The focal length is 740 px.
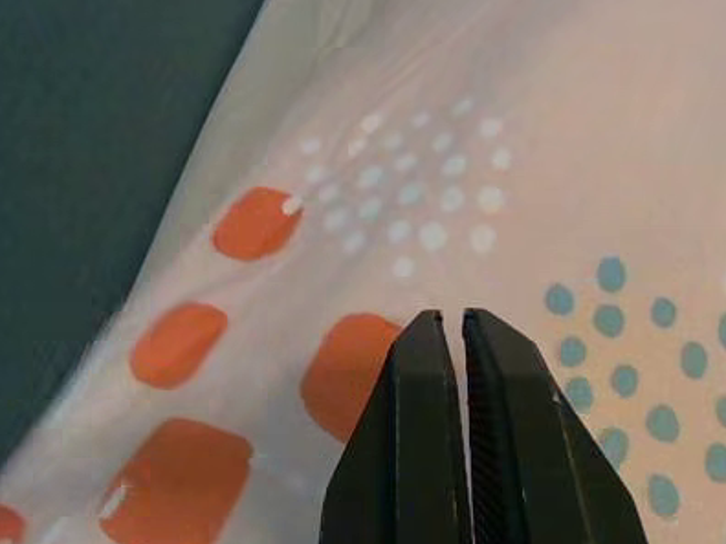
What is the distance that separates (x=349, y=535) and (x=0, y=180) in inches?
14.63

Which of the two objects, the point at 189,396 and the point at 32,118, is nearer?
the point at 189,396

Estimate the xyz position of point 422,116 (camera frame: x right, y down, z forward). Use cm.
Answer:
(1.5, -4.0, 19.2)

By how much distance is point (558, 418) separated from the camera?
8.0 centimetres

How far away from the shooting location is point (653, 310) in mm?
150

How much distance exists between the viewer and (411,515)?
2.83 inches

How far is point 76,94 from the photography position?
42.7 centimetres

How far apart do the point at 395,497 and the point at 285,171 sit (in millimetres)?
144

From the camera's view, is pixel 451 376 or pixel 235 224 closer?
pixel 451 376

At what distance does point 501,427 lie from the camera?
8.0cm

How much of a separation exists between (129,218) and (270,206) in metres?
0.29

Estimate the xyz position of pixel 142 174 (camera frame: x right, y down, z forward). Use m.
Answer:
(-0.140, -0.062, 0.477)

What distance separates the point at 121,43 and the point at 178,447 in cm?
36.5

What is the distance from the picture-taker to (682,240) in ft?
0.52

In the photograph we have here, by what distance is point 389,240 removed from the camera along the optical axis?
17.1cm

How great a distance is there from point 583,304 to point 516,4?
0.333 ft

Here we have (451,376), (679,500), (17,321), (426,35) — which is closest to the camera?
(451,376)

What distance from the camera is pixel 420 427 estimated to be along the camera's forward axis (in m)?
0.08

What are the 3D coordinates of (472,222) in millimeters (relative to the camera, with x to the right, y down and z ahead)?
(24, -11, 163)

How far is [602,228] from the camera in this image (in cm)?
15.6

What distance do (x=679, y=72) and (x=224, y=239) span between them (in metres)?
0.12

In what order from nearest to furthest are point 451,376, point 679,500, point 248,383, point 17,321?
point 451,376 → point 679,500 → point 248,383 → point 17,321

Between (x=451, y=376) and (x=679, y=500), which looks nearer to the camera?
(x=451, y=376)
